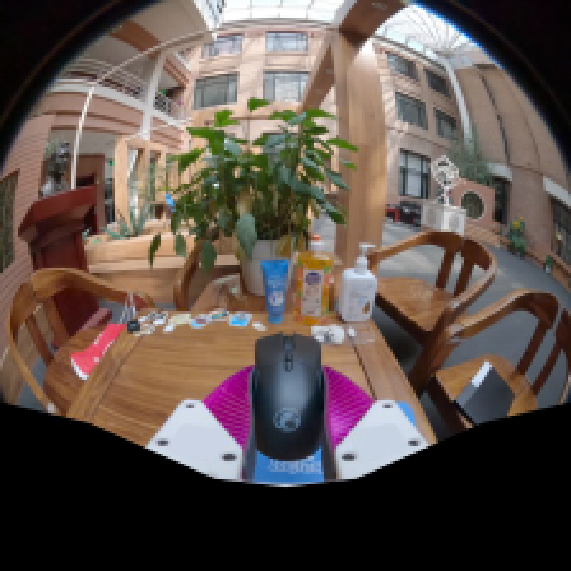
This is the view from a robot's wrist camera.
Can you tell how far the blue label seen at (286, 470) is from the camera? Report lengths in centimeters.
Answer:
22
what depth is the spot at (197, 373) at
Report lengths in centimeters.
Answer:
38
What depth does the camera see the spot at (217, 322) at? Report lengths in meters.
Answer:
0.54
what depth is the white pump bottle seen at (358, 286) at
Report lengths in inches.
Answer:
20
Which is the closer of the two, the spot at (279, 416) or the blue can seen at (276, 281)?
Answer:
spot at (279, 416)
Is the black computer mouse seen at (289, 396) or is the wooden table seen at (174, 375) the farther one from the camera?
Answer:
wooden table
